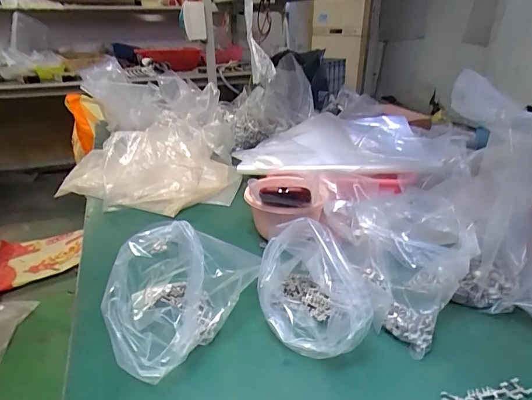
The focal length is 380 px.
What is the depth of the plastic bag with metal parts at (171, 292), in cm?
47.2
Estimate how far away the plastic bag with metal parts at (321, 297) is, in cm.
47.4
